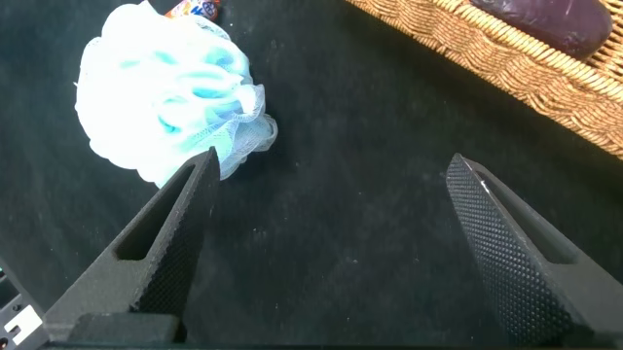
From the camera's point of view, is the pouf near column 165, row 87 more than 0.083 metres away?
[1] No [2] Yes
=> [2] Yes
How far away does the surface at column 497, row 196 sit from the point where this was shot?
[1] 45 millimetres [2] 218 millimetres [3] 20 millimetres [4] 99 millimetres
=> [4] 99 millimetres
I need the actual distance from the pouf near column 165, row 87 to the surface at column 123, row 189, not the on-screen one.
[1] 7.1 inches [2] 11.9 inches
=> [1] 7.1 inches
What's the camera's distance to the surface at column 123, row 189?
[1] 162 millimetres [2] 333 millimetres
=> [2] 333 millimetres
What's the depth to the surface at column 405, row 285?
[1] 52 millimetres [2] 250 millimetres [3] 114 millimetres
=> [2] 250 millimetres
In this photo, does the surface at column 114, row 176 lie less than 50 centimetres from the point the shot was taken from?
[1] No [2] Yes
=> [2] Yes
